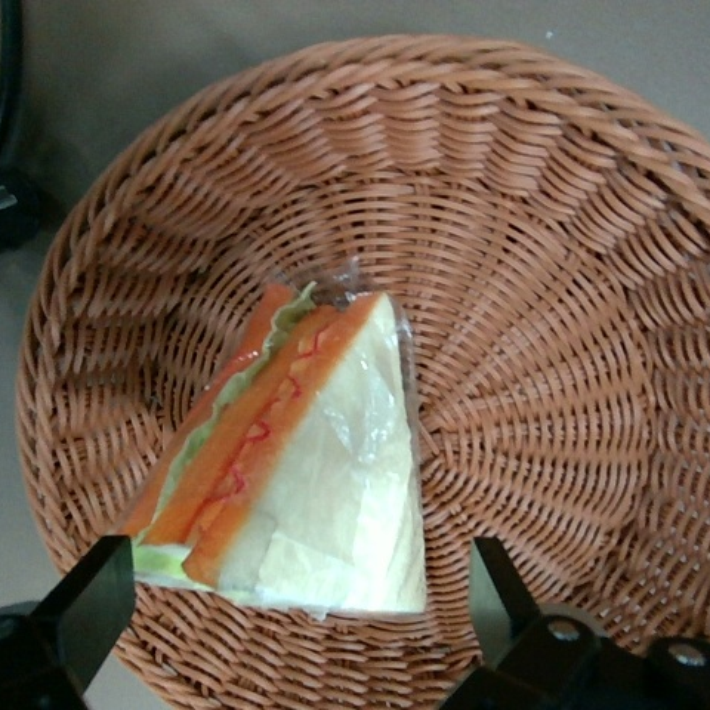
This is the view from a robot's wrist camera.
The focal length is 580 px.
How far does the TCP still need to travel forward to reach the level of the round wicker basket at x=582, y=237 in mm? Just the number. Answer: 72
Tell me whether the hand should shift up or down, as the wrist camera sees it, to point at the round wicker basket at x=582, y=237. Answer: up
Could you tell me how far to the left or right the round wicker basket at x=582, y=237 is from the fingers in mm? Answer: right 102
